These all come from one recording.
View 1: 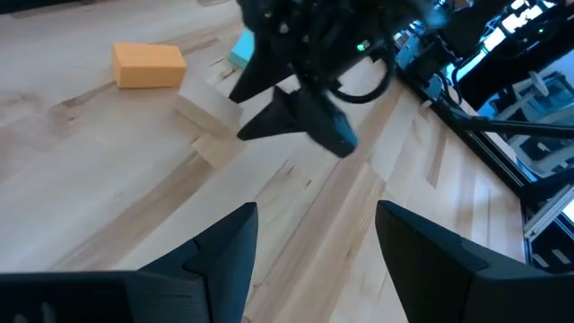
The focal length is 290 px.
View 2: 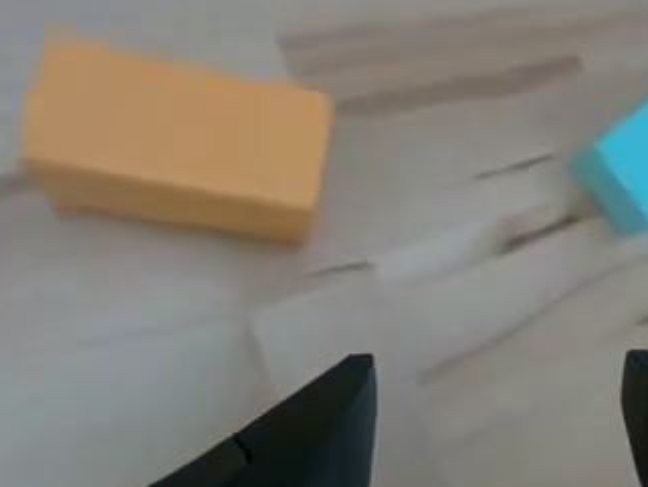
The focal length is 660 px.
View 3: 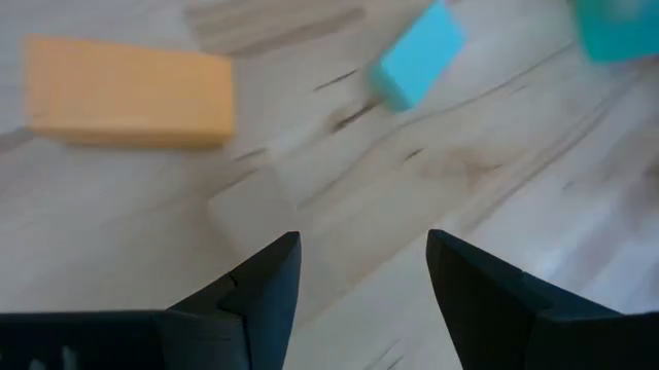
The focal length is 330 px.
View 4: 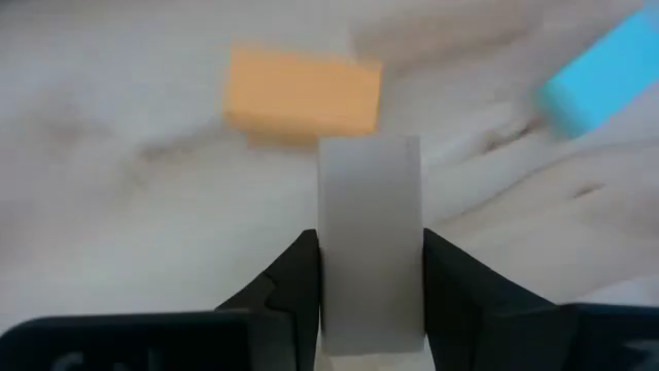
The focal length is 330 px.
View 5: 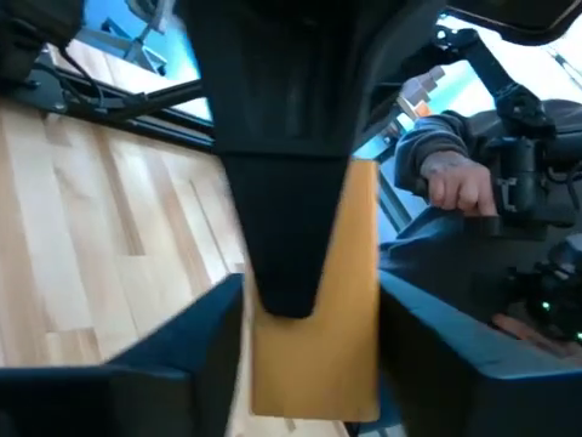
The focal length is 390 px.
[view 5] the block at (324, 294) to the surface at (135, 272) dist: 40.1 cm
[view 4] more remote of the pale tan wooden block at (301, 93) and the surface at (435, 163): The surface at (435, 163)
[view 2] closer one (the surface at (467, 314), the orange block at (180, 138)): The orange block at (180, 138)
